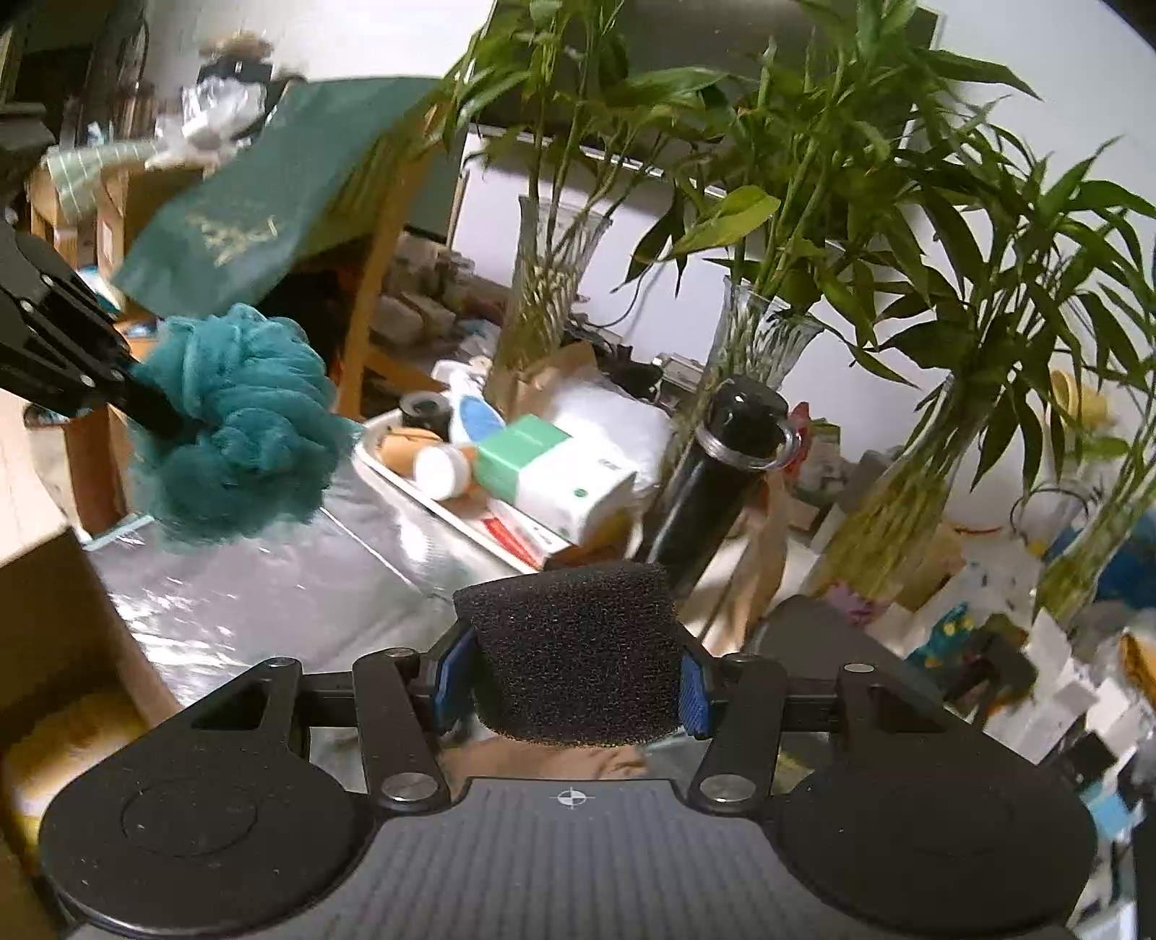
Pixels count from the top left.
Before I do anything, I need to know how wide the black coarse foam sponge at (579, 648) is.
5 centimeters
